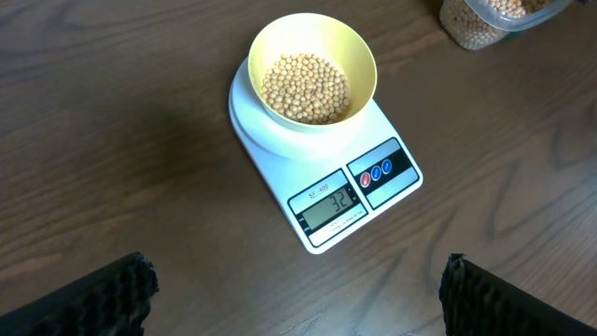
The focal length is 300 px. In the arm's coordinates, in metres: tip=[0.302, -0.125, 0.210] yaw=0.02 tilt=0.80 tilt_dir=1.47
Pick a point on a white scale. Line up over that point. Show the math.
White scale: pixel (339, 176)
Where the gripper would land: (273, 273)
Error right in the image ≈ 0.063 m
Error up in the image ≈ 0.095 m
Image right, in the arm's axes = (cos(yaw), sin(yaw)) = (cos(0.02), sin(0.02)) = (1.000, 0.020)
Image up, in the arm's axes = (-sin(yaw), cos(yaw)) = (-0.020, 1.000)
Move = error right * image right + error up * image up = 0.063 * (1.000, 0.020) + 0.095 * (-0.020, 1.000) = (0.061, 0.096) m
Target = tip + move = (0.302, -0.125) + (0.061, 0.096) = (0.363, -0.029) m
Length of the move = sqrt(0.061^2 + 0.096^2) = 0.114 m
Lined up before the move (within 0.02 m)? 0.114 >= 0.02, so no
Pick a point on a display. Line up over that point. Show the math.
Display: pixel (337, 202)
Where the gripper would land: (273, 273)
Error right in the image ≈ 0.061 m
Error up in the image ≈ 0.070 m
Image right, in the arm's axes = (cos(yaw), sin(yaw)) = (cos(0.02), sin(0.02)) = (1.000, 0.020)
Image up, in the arm's axes = (-sin(yaw), cos(yaw)) = (-0.020, 1.000)
Move = error right * image right + error up * image up = 0.061 * (1.000, 0.020) + 0.070 * (-0.020, 1.000) = (0.060, 0.071) m
Target = tip + move = (0.302, -0.125) + (0.060, 0.071) = (0.362, -0.054) m
Length of the move = sqrt(0.060^2 + 0.071^2) = 0.093 m
Lined up before the move (within 0.02 m)? 0.093 >= 0.02, so no
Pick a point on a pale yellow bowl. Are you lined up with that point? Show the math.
Pale yellow bowl: pixel (305, 33)
Where the gripper would land: (273, 273)
Error right in the image ≈ 0.021 m
Error up in the image ≈ 0.228 m
Image right, in the arm's axes = (cos(yaw), sin(yaw)) = (cos(0.02), sin(0.02)) = (1.000, 0.020)
Image up, in the arm's axes = (-sin(yaw), cos(yaw)) = (-0.020, 1.000)
Move = error right * image right + error up * image up = 0.021 * (1.000, 0.020) + 0.228 * (-0.020, 1.000) = (0.016, 0.228) m
Target = tip + move = (0.302, -0.125) + (0.016, 0.228) = (0.318, 0.103) m
Length of the move = sqrt(0.016^2 + 0.228^2) = 0.229 m
Lined up (within 0.02 m)? 0.229 >= 0.02, so no
